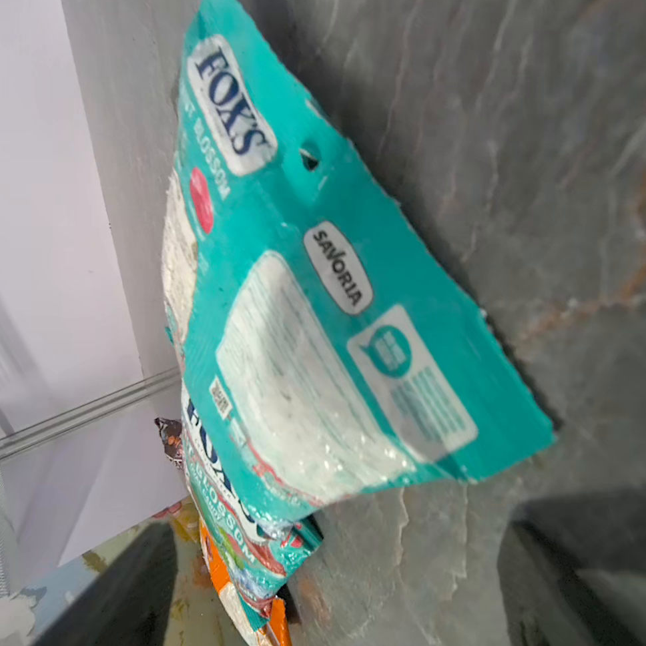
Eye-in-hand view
Operator: What is the current distance between the fingertips and the green packet seen at [354, 385]? Measure in centimetres. Tell me briefly.
Robot: The green packet seen at [354, 385] lies roughly 3 cm from the fingertips.
